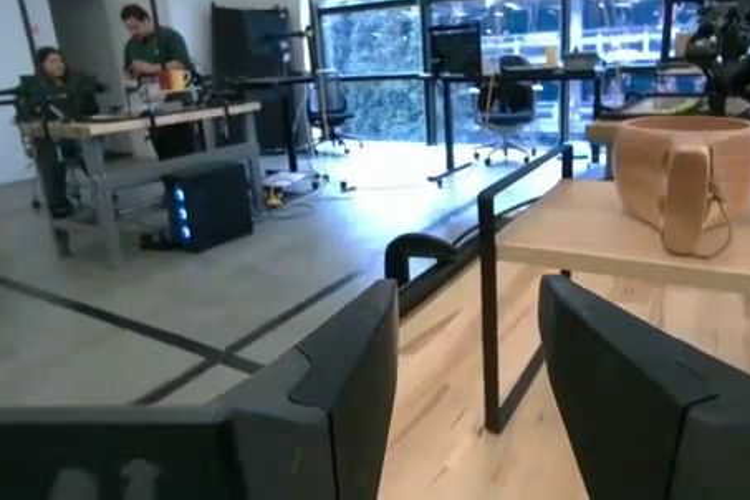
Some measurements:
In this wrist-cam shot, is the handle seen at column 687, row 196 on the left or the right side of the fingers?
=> Right
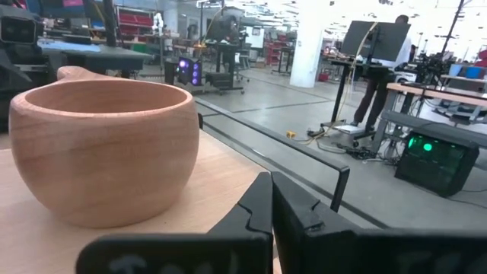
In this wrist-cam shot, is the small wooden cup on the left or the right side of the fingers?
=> Left
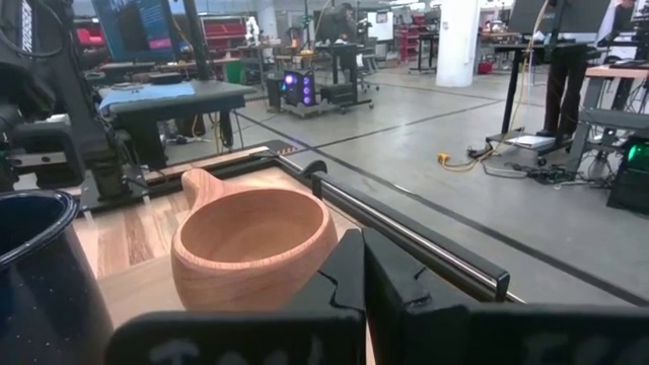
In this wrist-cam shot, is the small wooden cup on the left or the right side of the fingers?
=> Left
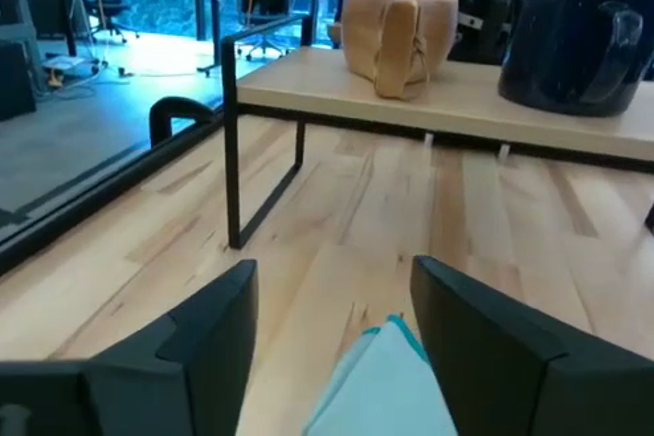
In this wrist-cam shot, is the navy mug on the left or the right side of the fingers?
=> Right
